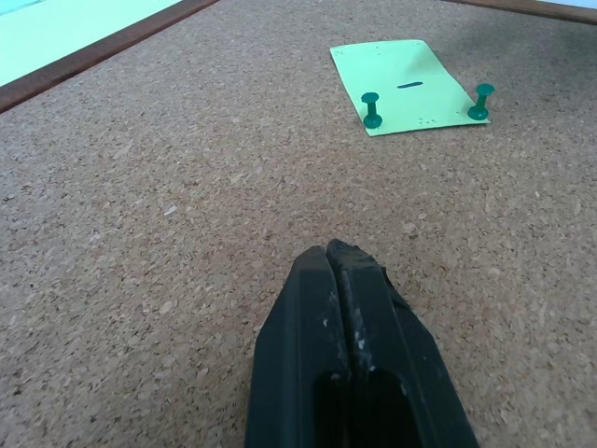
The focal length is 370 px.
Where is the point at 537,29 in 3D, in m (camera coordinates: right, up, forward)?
(0.137, 0.113, 0.208)

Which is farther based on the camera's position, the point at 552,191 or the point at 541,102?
the point at 541,102

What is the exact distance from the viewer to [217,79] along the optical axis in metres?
0.18

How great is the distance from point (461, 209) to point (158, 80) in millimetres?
150

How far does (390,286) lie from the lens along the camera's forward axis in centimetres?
8.6

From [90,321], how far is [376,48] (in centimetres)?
18.3

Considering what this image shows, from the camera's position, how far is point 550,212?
11.9 centimetres

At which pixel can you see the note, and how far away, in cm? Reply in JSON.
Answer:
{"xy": [406, 84], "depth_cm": 17.1}

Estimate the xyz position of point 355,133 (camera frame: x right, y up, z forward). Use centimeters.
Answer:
(2.3, 3.7, 14.8)

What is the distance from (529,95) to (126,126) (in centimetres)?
17.7

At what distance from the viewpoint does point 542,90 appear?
167 millimetres

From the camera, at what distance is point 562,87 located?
16.7 centimetres

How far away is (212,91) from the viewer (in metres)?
0.17

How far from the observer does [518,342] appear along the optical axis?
92mm

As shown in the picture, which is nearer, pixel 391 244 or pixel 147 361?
pixel 147 361

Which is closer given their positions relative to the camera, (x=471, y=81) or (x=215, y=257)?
(x=215, y=257)

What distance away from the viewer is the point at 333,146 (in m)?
0.14

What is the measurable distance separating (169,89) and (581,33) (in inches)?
8.82
